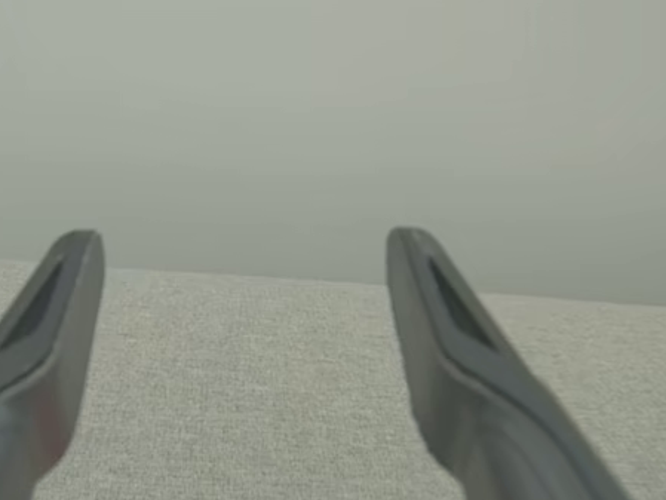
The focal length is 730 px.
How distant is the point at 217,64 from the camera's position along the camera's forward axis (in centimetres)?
63.6

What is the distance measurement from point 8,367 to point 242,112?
60.2 centimetres

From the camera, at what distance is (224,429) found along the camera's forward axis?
33.4 cm

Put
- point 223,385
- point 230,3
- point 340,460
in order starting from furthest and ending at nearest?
point 230,3 > point 223,385 > point 340,460

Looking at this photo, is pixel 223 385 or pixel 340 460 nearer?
pixel 340 460

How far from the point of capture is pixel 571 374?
422mm

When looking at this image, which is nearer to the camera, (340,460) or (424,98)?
(340,460)

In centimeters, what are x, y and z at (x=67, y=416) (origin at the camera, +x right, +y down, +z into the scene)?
(-3.1, 1.9, 8.2)

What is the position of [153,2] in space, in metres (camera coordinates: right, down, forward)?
(-0.154, -0.217, 0.605)

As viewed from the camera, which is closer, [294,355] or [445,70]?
[294,355]

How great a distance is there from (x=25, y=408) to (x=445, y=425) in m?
0.05

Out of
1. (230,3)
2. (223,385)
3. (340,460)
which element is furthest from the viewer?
(230,3)

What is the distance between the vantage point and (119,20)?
0.61 meters

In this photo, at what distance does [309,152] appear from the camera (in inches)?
26.88

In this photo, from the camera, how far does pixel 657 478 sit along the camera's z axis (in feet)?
1.16

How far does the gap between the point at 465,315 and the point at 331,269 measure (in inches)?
25.82

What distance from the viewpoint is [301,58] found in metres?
0.64

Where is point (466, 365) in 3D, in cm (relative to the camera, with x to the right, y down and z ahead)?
(1.4, 1.2, 8.3)

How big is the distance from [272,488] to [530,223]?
489 mm

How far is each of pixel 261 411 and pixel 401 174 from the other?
39.3cm

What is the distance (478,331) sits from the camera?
0.09 m

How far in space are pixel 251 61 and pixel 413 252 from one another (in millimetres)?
568

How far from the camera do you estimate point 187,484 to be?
0.30m
